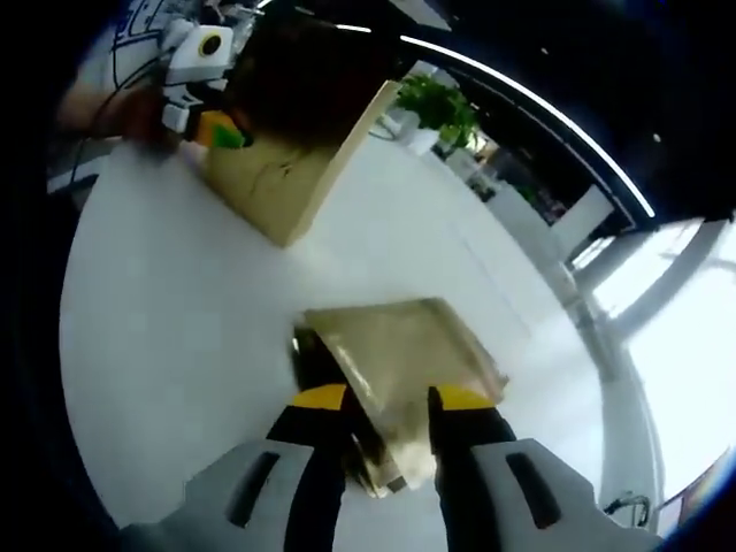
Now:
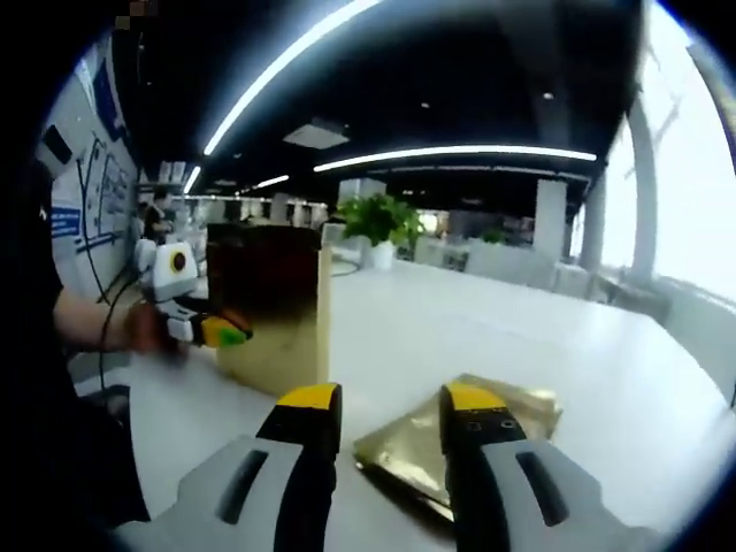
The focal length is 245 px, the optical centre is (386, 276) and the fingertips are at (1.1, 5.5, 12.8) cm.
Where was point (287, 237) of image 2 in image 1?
[357, 48]
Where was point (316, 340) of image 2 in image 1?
[317, 182]
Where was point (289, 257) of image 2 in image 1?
[345, 73]
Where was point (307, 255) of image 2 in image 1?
[367, 83]
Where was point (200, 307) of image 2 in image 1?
[209, 98]
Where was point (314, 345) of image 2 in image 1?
[312, 186]
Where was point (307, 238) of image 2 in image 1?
[382, 57]
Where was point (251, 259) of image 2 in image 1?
[297, 61]
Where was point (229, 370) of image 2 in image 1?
[209, 177]
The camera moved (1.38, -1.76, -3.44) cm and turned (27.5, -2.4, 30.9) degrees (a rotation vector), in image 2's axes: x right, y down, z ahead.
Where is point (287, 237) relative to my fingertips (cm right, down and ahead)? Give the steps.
Same point in image 1: (357, 48)
Lens distortion: too large to triangulate
Depth ~ 17.9 cm
Right of the camera ~ -7.8 cm
Down from the camera ~ -3.1 cm
From the fingertips = (right, down, depth) - fingertips = (-7.8, -3.1, 17.9) - (1.1, 5.5, 12.8) = (-8.9, -8.6, 5.1) cm
Is that point where the fingertips would close? no
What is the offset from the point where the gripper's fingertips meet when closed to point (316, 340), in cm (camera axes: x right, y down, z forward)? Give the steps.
Same point in image 1: (317, 182)
Lens distortion: too large to triangulate
Depth ~ 19.5 cm
Right of the camera ~ -5.9 cm
Down from the camera ~ 5.4 cm
From the fingertips = (right, down, depth) - fingertips = (-5.9, 5.4, 19.5) - (1.1, 5.5, 12.8) = (-7.0, -0.1, 6.7) cm
Is that point where the fingertips would close? no
